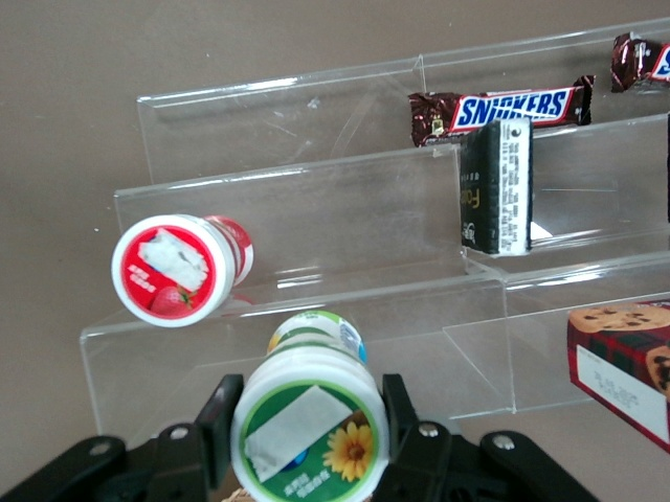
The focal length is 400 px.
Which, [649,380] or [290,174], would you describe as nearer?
[649,380]

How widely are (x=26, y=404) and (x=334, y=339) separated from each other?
362 millimetres

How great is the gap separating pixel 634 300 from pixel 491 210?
93mm

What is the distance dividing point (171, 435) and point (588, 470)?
0.433m

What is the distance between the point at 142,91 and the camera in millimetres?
347

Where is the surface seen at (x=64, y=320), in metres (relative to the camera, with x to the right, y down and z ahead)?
(-0.250, 0.063, 0.362)

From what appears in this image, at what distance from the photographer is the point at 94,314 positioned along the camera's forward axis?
36.2 centimetres

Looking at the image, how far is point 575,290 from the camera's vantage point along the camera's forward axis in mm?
222

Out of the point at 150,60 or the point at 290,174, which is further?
the point at 150,60

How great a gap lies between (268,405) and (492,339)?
142mm

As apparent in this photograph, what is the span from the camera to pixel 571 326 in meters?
0.211

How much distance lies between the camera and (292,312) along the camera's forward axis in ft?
0.708

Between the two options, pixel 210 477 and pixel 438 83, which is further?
pixel 438 83

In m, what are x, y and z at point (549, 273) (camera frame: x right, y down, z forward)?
(0.116, 0.012, 0.222)

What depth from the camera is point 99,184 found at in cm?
35.3

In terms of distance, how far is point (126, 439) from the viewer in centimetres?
22.1

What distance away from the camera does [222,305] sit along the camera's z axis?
0.763 feet

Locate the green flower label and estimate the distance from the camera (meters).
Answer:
[310, 427], 0.130 meters
